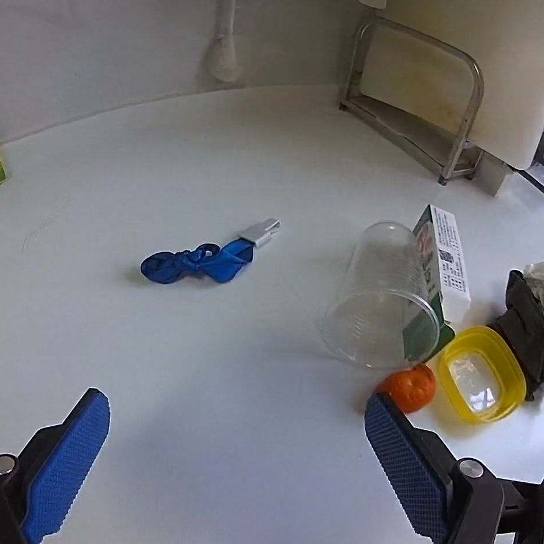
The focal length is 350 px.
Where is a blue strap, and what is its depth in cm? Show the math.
Pixel: (220, 264)
Opposite edges: (142, 274), (252, 257)
Size in pixels = √((252 − 142)² + (274 − 257)²) = 111 px
True size ≈ 8.2 cm
Depth = focal length × true size ÷ size in pixels = 350 × 8.2 ÷ 111 = 25.9 cm
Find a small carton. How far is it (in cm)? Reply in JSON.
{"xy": [438, 233], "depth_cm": 23.1}
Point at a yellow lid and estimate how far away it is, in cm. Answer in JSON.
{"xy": [479, 374], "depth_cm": 21.7}
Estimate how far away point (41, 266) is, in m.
0.26
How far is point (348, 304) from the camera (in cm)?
24.9
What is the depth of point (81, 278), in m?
0.25
